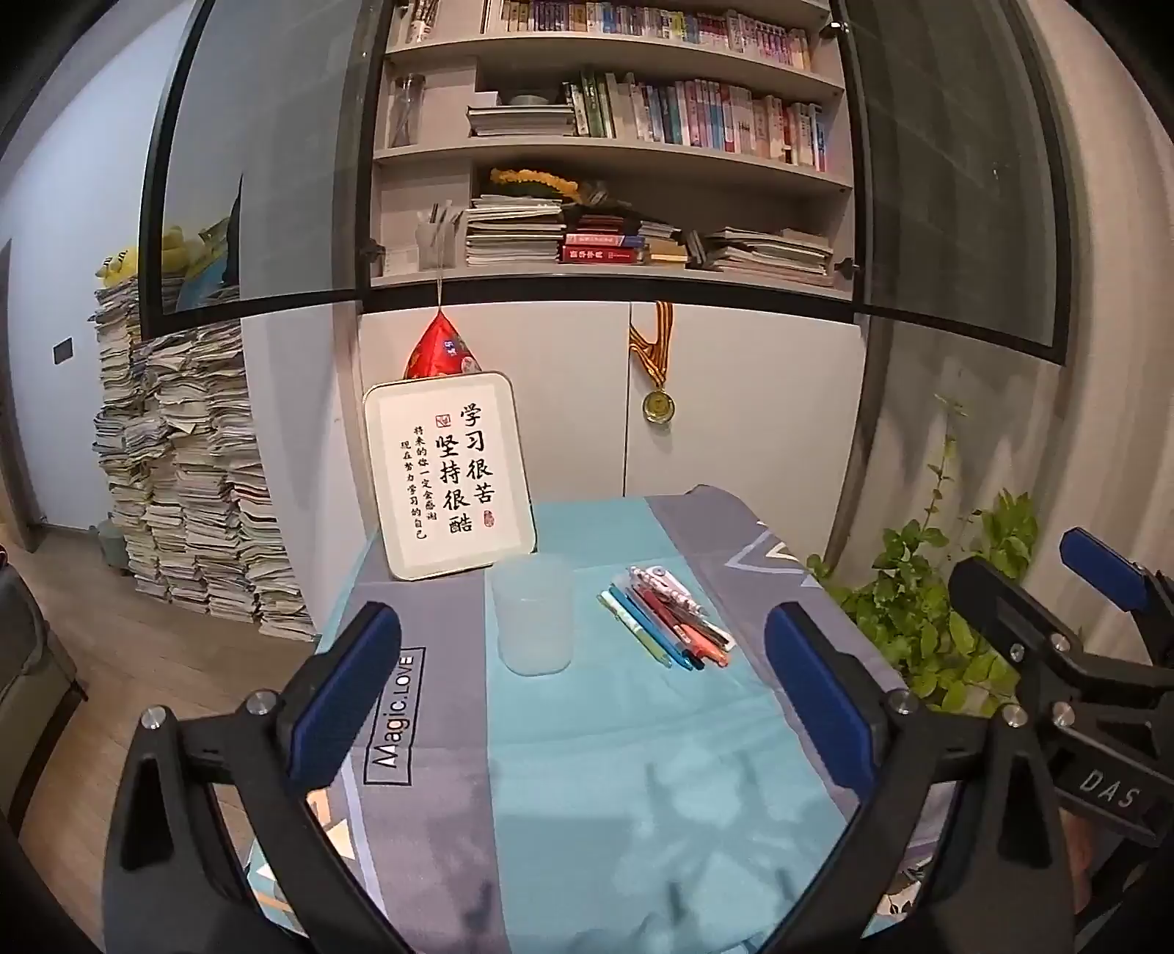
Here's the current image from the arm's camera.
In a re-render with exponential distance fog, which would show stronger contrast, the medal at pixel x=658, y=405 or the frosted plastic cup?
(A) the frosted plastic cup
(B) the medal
A

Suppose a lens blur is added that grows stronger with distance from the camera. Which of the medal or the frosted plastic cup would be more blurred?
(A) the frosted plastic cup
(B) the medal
B

